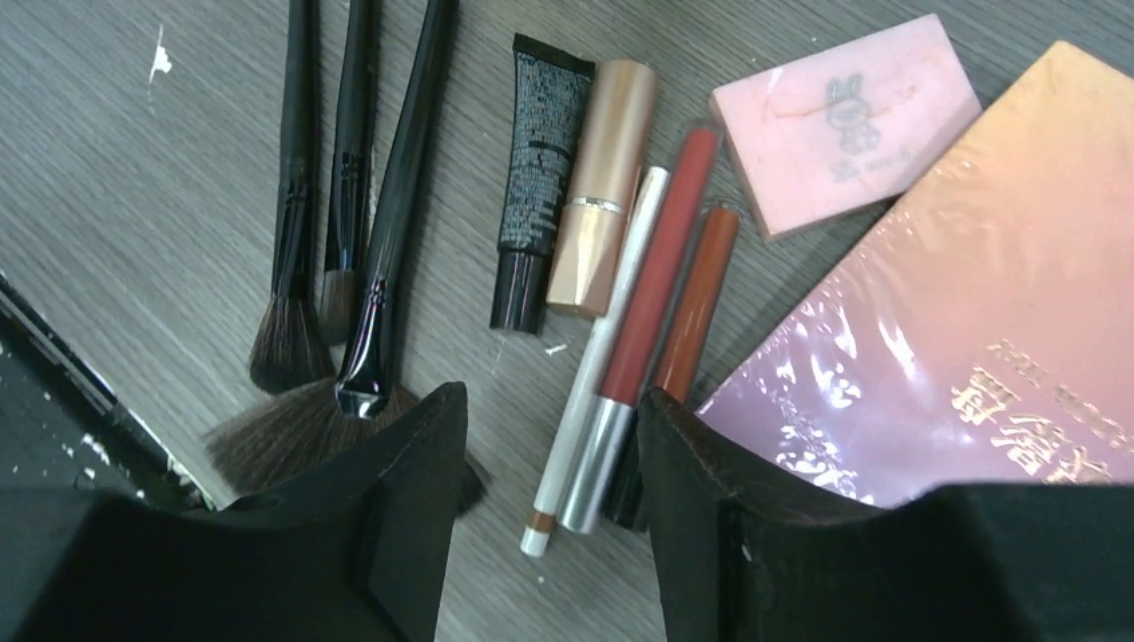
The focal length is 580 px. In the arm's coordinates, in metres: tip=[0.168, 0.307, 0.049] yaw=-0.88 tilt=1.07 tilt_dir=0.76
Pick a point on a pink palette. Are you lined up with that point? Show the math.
Pink palette: pixel (963, 313)
Where the gripper would land if lowered vertically: (561, 405)
Offset right in the picture ≈ 0.111 m
Offset up in the picture ≈ 0.023 m
Picture right, in the arm's axes = (cos(yaw), sin(yaw)) = (cos(-0.88), sin(-0.88)) = (0.637, -0.771)
Picture up, in the arm's axes = (-sin(yaw), cos(yaw)) = (0.771, 0.637)
Move = offset right × picture right + offset up × picture up = 0.111 × (0.637, -0.771) + 0.023 × (0.771, 0.637) = (0.088, -0.071) m
Goal = tip + move = (0.168, 0.307) + (0.088, -0.071) = (0.256, 0.236) m
Distance to move = √(0.088² + (-0.071)²) = 0.113 m
Lined up (within 0.02 m)? 0.113 ≥ 0.02, so no
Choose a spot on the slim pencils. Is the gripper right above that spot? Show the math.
Slim pencils: pixel (655, 266)
Where the gripper would land if lowered vertically: (561, 405)
Offset right in the picture ≈ 0.029 m
Offset up in the picture ≈ 0.042 m
Picture right, in the arm's axes = (cos(yaw), sin(yaw)) = (cos(-0.88), sin(-0.88)) = (0.637, -0.771)
Picture up, in the arm's axes = (-sin(yaw), cos(yaw)) = (0.771, 0.637)
Move = offset right × picture right + offset up × picture up = 0.029 × (0.637, -0.771) + 0.042 × (0.771, 0.637) = (0.051, 0.004) m
Goal = tip + move = (0.168, 0.307) + (0.051, 0.004) = (0.219, 0.311) m
Distance to move = √(0.051² + 0.004²) = 0.051 m
Lined up (within 0.02 m)? 0.051 ≥ 0.02, so no
